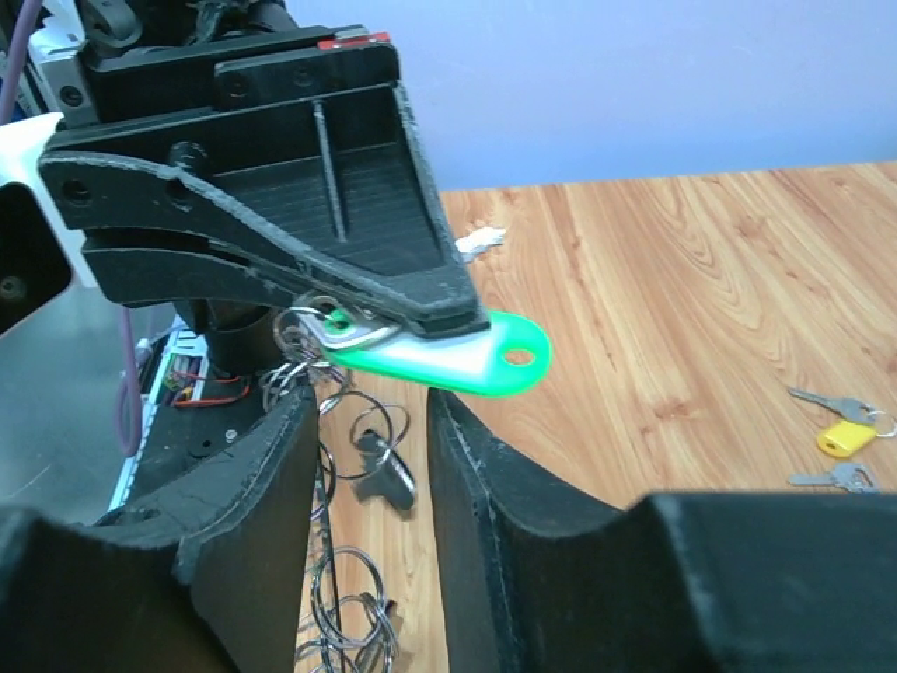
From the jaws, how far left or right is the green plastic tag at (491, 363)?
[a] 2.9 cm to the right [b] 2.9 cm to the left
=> [a]
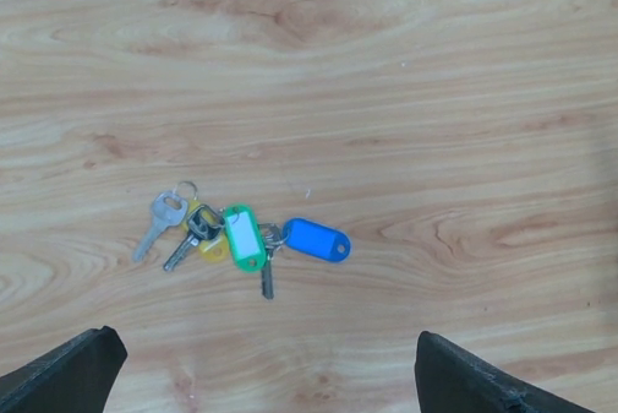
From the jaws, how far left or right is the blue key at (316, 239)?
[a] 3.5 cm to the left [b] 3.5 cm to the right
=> [b]
